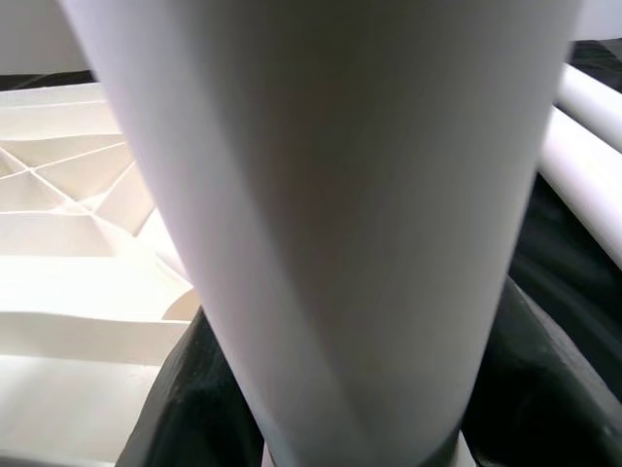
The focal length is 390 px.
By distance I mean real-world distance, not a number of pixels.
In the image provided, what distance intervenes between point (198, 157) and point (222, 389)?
1.40 inches

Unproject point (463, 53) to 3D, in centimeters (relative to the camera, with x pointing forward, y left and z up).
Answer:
(4.1, -1.6, 1.8)

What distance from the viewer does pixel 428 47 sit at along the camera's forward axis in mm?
40

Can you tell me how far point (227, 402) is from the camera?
0.06m

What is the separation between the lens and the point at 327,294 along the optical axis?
5.4 cm

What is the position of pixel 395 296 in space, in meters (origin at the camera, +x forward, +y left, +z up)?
(0.055, -0.012, -0.009)

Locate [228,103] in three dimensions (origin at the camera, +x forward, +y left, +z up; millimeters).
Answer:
(43, 9, 14)

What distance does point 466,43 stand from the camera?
40 millimetres

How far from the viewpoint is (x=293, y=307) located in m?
0.06

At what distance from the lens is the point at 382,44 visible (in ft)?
0.13

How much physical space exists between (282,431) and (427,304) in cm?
3.0

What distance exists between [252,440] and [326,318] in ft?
0.08

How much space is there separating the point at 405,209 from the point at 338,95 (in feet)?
0.05

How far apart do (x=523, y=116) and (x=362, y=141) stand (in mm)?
20

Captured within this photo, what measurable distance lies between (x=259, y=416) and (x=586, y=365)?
0.05 m

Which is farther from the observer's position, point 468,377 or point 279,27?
point 468,377

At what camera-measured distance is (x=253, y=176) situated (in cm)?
4.7

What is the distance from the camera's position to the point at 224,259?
0.182 ft

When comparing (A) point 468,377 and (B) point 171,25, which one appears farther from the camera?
(A) point 468,377

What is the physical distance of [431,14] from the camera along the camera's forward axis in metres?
0.04
